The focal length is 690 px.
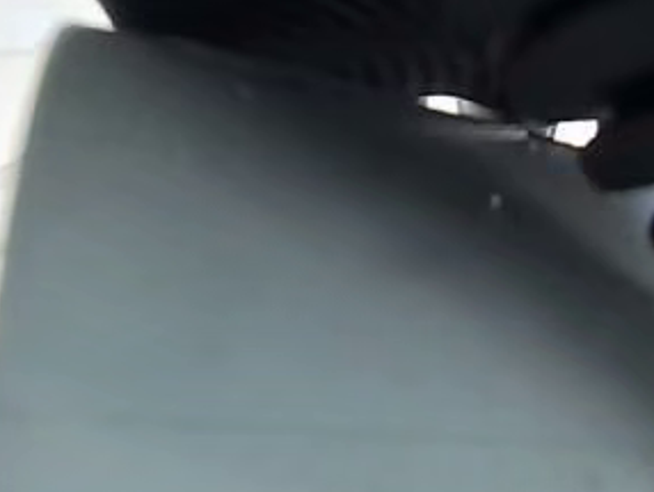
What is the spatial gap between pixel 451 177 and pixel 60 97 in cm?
3.8

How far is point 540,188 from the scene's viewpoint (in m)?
0.073

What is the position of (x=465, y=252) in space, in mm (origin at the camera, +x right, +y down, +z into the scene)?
(14, 1, 70)

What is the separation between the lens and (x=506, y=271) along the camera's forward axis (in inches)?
2.70

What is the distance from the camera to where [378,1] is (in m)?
0.066

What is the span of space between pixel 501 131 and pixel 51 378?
0.166ft

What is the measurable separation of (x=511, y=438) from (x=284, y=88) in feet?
0.142

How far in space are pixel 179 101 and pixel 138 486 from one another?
3.8cm

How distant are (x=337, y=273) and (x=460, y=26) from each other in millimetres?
26

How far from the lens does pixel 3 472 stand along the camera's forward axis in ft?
0.226

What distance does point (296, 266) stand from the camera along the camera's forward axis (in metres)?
0.070

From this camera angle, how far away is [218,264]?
7.1 centimetres

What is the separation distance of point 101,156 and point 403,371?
36 mm

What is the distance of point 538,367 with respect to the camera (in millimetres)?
66

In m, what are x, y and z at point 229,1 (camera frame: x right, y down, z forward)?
(-0.009, -0.023, 0.073)

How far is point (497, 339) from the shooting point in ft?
0.218

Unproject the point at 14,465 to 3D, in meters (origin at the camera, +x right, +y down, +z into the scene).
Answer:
(-0.027, 0.020, 0.069)

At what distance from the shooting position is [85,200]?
0.074 meters
